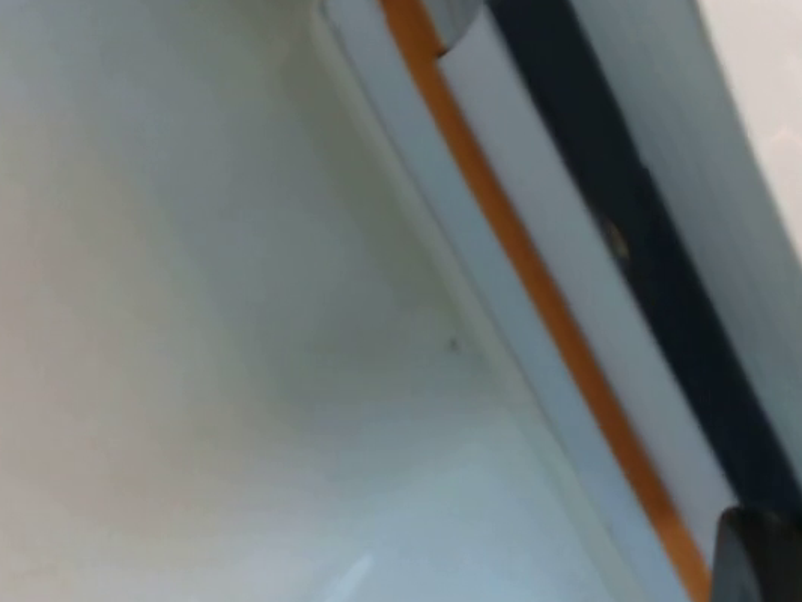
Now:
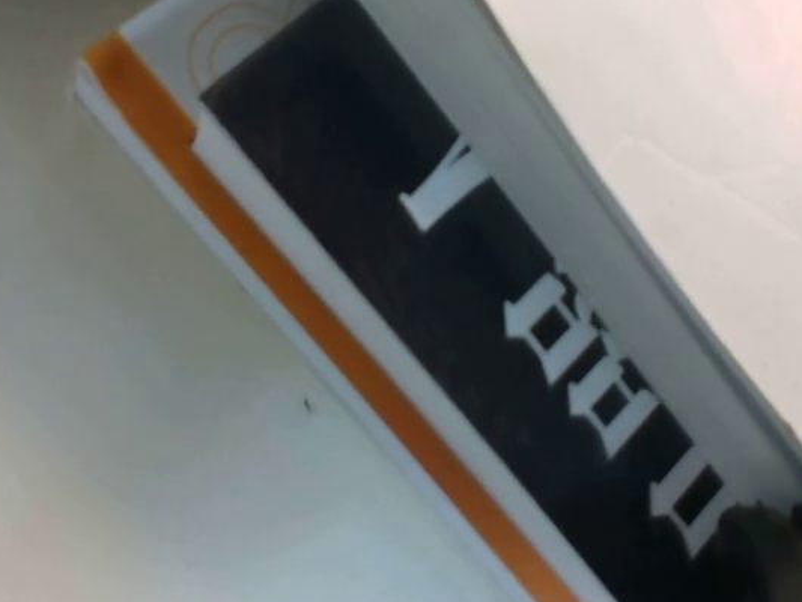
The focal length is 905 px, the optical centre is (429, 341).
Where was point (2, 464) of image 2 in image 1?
[191, 338]
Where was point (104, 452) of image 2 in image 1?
[282, 346]
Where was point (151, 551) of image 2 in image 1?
[309, 448]
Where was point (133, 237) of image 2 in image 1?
[333, 155]
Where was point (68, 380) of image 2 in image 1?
[260, 273]
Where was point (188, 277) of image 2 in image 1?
[376, 201]
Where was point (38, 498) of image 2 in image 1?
[218, 377]
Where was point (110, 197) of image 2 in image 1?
[319, 115]
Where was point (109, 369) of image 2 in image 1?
[296, 270]
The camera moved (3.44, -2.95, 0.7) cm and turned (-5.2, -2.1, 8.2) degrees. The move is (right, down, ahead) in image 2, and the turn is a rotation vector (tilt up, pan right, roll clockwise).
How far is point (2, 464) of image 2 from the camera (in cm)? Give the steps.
Same point in image 1: (191, 338)
Lens distortion: small
Without the rotation = (191, 338) rotated by (5.2, 2.1, -8.2) degrees = (222, 288)
Disparity in x = 222 - 2 = 220 px
Pixels from centre = 222 - 429 = -207 px
Depth = (focal length · move right - pixels from centre · move ahead) / disparity = (905 · 3.44 - (-207) · 0.7) / 220 = (3113.2 - (-144.9)) / 220 = 3258.1 / 220 = 14.8 cm
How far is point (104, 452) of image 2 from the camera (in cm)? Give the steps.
Same point in image 1: (282, 346)
Lens distortion: small
Without the rotation = (282, 346) rotated by (5.2, 2.1, -8.2) degrees = (312, 283)
Disparity in x = 312 - 104 = 208 px
Pixels from centre = 312 - 429 = -117 px
Depth = (focal length · move right - pixels from centre · move ahead) / disparity = (905 · 3.44 - (-117) · 0.7) / 208 = (3113.2 - (-81.9)) / 208 = 3195.1 / 208 = 15.4 cm
